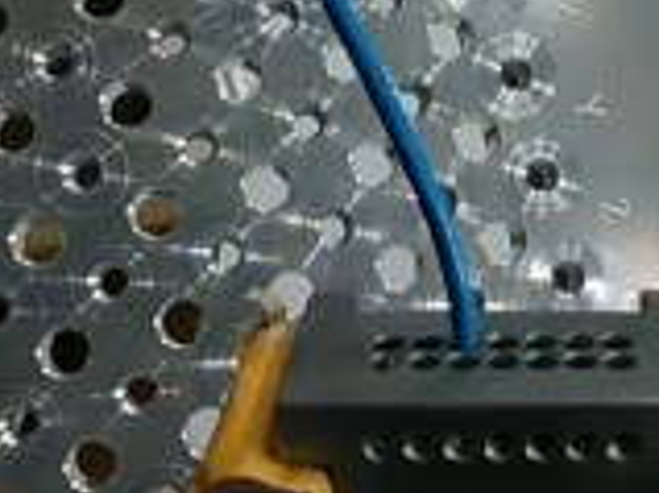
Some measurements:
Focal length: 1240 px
How much is the distance from the spot at pixel (466,420) to the spot at pixel (279,130)? Report lengths in cm. Round it.
Approximately 13 centimetres
Depth estimate for the spot at pixel (39,486), please. Report lengths in cm. Round it.
Approximately 22 centimetres
I'd like the distance from the camera to the spot at pixel (39,258). Report lengths in cm. Round it.
Approximately 23 centimetres
Which is the more distant of the spot at pixel (466,420) and the spot at pixel (279,130)?
The spot at pixel (279,130)
From this vantage point, how far off is the spot at pixel (35,142)? Report lengths in cm. Round it.
Approximately 23 centimetres
Checking: how far is the spot at pixel (76,321) from my camera right now? Report lengths in cm. Round it.
Approximately 23 centimetres
